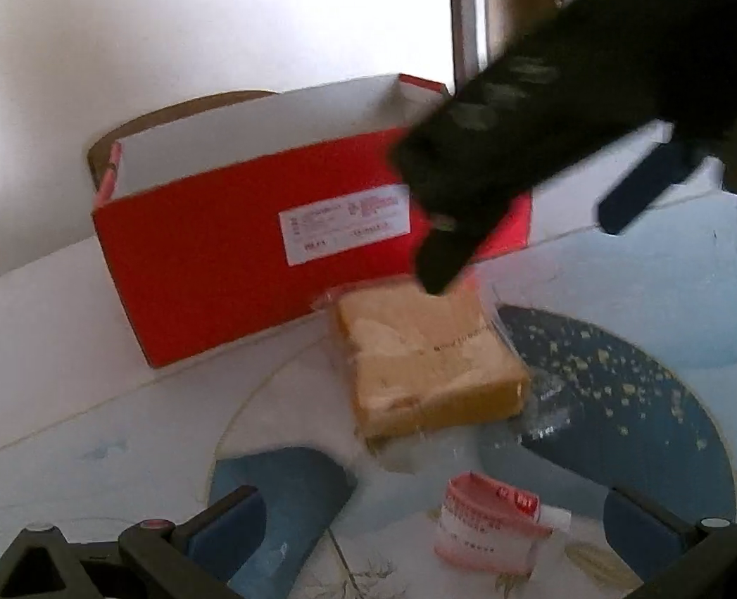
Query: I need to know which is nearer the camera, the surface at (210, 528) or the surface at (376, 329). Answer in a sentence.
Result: It's the surface at (210, 528).
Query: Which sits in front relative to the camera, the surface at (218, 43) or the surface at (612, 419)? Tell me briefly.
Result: Closer: the surface at (612, 419)
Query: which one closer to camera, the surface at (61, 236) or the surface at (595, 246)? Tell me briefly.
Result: The surface at (595, 246), I think.
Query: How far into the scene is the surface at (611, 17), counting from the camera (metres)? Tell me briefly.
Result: Approximately 0.088 metres.
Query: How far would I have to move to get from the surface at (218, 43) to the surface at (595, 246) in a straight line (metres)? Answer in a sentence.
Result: The distance is about 1.009 metres.
